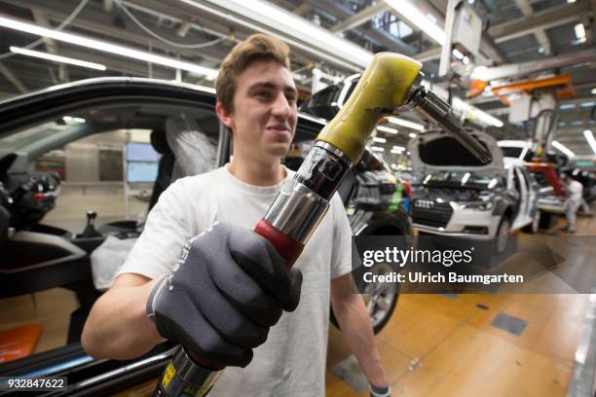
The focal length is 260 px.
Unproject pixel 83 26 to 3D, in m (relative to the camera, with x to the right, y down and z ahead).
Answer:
(-3.14, -2.51, 3.74)

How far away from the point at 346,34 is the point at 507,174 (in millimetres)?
3505

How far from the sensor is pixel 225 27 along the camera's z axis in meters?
3.02

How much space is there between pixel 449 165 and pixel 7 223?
5592 mm

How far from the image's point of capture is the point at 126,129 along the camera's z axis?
8.16 ft

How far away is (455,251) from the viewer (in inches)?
24.5

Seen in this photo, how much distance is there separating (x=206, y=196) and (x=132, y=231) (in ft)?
6.05

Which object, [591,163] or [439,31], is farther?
[591,163]

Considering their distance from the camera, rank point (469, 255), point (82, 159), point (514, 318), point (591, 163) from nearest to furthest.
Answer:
point (469, 255), point (514, 318), point (591, 163), point (82, 159)

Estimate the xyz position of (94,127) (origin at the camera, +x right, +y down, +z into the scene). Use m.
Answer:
(-1.67, -0.58, 2.10)

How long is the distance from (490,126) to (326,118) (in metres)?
5.93

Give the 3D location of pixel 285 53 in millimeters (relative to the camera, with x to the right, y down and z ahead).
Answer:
(-42, -506, 889)

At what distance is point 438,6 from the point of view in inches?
76.0

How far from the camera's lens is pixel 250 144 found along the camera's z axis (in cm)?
84

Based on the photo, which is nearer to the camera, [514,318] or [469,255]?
[469,255]

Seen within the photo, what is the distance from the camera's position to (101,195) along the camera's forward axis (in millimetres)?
8375

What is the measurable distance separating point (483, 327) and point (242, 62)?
277 cm

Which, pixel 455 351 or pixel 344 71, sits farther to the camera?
pixel 344 71

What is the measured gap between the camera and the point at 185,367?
354mm

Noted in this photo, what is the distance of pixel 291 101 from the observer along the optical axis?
0.89 metres

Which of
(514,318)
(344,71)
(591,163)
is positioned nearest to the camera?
(514,318)

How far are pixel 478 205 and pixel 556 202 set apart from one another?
417 centimetres

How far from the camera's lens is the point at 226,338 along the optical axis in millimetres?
343
